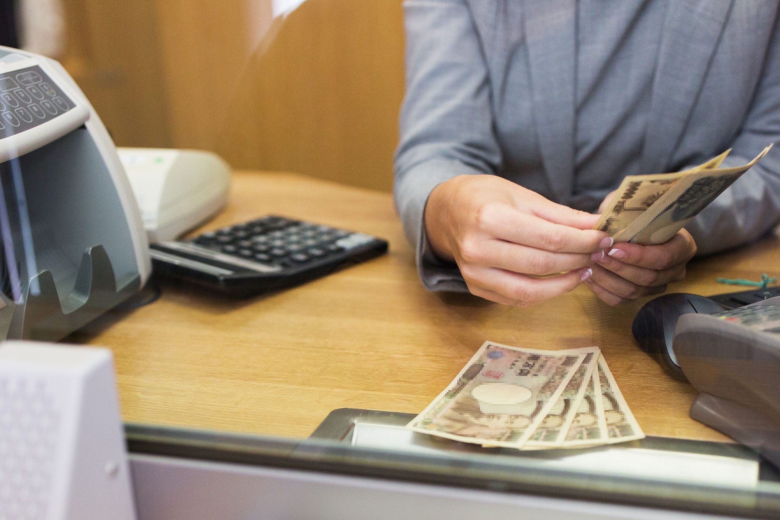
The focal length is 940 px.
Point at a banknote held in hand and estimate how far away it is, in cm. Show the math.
Position in the image: (668, 200)
Edges: (601, 229), (772, 146)
Apparent size = sqrt((772 - 601)^2 + (229 - 146)^2) = 190 px
Real size: about 12.5 cm
Distance from the camera = focal length * real size / apparent size = 940 * 12.5 / 190 = 61.8 cm
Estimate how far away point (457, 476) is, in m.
0.539
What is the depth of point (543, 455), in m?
0.539
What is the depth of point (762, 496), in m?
0.506
